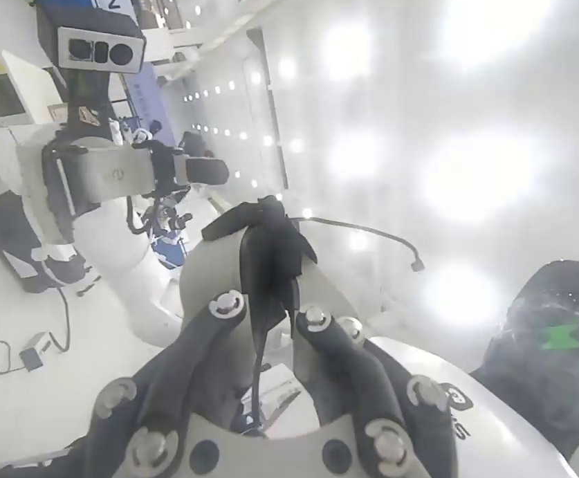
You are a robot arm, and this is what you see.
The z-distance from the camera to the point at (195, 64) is 699 cm.
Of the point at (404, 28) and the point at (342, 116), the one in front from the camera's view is the point at (404, 28).
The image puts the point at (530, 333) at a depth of 43 cm.
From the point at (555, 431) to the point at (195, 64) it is 823 cm.
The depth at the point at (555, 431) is 39 cm.
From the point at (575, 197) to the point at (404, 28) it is 303 cm.
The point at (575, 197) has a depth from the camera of 357 cm.
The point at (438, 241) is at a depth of 463 cm.
